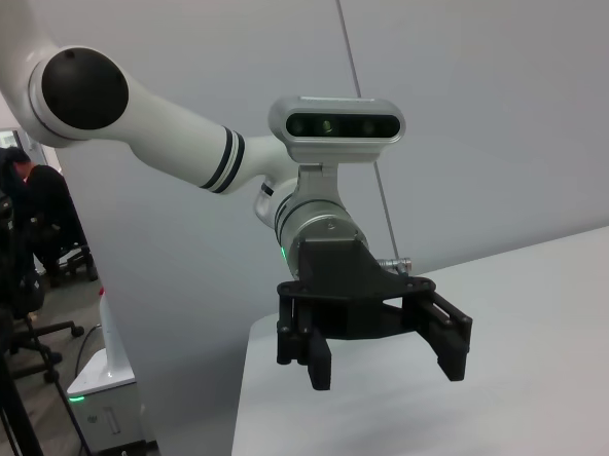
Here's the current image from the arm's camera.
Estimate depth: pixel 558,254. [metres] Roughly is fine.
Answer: 0.88 metres
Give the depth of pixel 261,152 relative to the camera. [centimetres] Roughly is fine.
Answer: 56 centimetres
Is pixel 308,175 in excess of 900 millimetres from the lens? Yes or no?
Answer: No
